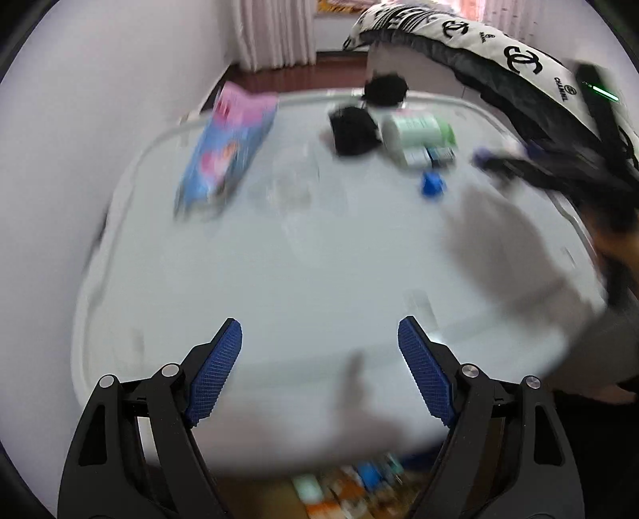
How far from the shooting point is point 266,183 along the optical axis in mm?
235

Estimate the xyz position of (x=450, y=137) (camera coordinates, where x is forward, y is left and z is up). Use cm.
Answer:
(23.7, -15.2, 14.5)

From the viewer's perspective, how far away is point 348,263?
18.7 centimetres

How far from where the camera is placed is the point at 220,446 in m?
0.11

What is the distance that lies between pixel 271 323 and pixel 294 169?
0.16 metres

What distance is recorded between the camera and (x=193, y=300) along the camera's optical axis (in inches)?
6.78

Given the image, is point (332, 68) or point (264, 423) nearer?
point (264, 423)

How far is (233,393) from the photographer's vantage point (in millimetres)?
137

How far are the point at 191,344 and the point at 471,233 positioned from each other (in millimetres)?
255

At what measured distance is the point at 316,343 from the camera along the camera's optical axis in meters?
0.16

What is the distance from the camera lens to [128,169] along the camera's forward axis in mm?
264

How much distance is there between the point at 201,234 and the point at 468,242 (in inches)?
9.59

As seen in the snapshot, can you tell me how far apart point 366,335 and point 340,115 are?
0.23 m

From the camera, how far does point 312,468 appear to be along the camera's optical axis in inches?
4.41

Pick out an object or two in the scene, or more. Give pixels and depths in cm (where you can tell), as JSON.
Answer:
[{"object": "white lid", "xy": [300, 280], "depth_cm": 18.0}, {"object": "clear wrapper", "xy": [296, 180]}]

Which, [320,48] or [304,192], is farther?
[320,48]

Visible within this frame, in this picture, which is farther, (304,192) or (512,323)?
(304,192)

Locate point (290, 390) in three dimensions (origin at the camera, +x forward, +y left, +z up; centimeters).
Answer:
(14.0, 2.0, -8.3)
